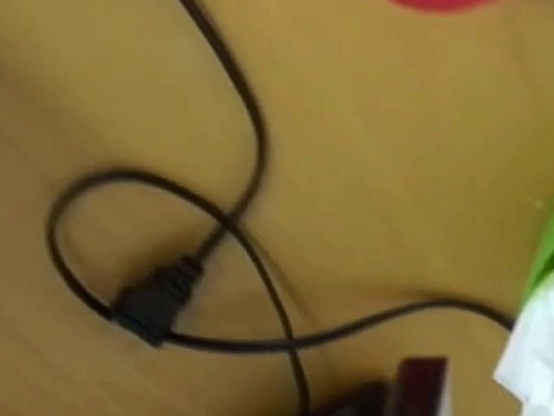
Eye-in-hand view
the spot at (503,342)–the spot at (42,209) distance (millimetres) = 187
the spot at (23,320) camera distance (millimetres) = 453
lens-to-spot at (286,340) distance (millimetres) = 425
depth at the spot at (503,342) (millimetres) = 432
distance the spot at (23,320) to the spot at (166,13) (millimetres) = 149
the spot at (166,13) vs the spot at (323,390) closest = spot at (166,13)
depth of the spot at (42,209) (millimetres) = 424
